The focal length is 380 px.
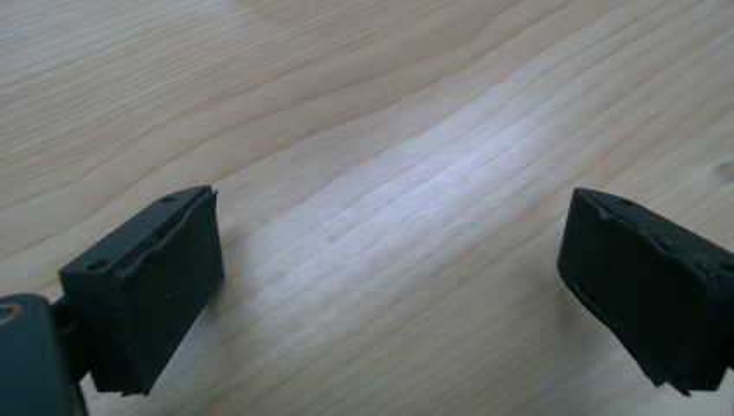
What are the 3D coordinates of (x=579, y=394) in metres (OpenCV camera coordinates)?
(0.053, 0.047, 0.093)

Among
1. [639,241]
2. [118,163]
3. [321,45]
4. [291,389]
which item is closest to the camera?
[639,241]

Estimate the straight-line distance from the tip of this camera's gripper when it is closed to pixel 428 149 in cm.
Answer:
2.3

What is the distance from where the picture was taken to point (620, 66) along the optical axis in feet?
0.445

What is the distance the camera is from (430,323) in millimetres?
98

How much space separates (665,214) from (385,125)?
0.296 ft

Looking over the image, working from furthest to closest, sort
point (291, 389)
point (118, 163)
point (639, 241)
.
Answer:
point (118, 163)
point (291, 389)
point (639, 241)

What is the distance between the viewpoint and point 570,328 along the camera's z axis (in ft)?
0.326

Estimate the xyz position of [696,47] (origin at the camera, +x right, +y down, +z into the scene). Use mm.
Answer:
(125, -61, 142)

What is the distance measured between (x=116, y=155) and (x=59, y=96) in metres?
0.031

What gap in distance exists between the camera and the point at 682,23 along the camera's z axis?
14.7cm

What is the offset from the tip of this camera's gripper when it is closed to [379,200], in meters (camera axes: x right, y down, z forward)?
(-0.006, -0.004, -0.001)

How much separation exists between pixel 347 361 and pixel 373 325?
0.036 ft

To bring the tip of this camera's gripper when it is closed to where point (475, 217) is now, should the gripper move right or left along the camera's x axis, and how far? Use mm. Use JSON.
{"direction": "right", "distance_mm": 22}

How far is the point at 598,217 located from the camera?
80 mm

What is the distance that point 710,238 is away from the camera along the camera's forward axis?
0.367 ft

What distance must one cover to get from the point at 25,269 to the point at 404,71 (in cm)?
12.4

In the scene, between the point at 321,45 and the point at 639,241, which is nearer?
the point at 639,241

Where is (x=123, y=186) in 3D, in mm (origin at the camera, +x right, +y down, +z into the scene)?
(-71, -6, 108)

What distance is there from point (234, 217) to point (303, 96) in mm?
46

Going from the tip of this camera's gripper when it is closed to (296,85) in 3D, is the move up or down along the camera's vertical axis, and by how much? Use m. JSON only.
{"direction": "up", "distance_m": 0.043}

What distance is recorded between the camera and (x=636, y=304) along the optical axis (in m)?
0.071

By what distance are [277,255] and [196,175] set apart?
0.115 feet

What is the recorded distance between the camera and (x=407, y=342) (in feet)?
0.315

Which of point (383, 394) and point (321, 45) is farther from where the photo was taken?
point (321, 45)

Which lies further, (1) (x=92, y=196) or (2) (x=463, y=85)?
(2) (x=463, y=85)

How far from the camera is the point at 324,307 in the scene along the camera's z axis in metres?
0.098
